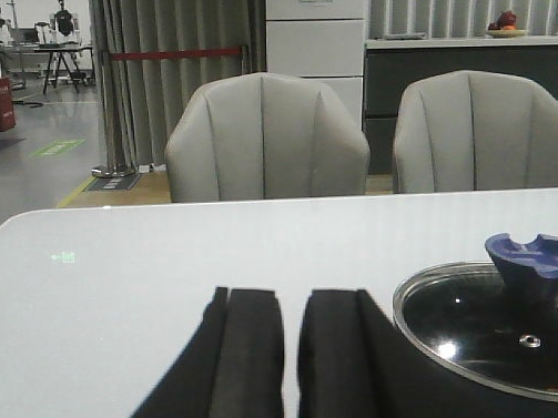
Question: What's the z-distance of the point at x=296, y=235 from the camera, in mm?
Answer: 749 mm.

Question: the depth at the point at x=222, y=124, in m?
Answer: 1.326 m.

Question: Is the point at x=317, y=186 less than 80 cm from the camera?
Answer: No

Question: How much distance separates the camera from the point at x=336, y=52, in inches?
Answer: Close to 121.0 in.

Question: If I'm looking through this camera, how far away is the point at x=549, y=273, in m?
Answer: The point at x=549, y=273 sits about 0.327 m away.

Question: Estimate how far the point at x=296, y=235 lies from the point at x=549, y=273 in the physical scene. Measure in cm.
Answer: They're about 44.4 cm apart.

